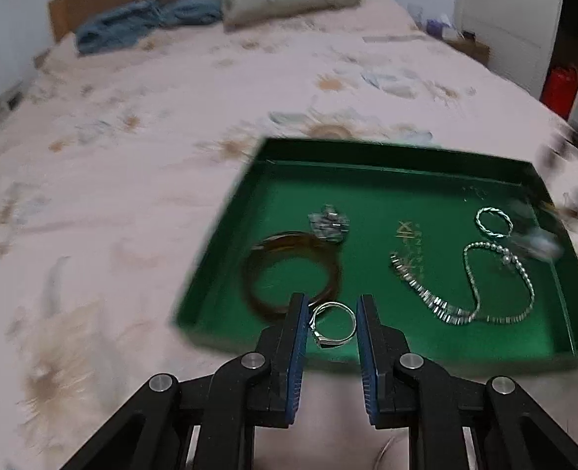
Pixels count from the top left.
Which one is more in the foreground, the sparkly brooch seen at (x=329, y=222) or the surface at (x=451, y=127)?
the sparkly brooch seen at (x=329, y=222)
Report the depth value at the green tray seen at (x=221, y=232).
approximately 24.2 centimetres
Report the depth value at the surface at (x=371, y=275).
approximately 22.4 centimetres
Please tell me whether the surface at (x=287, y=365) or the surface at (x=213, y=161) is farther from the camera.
the surface at (x=213, y=161)
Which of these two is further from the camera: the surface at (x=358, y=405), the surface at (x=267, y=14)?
the surface at (x=267, y=14)
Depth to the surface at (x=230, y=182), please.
approximately 31.6 centimetres
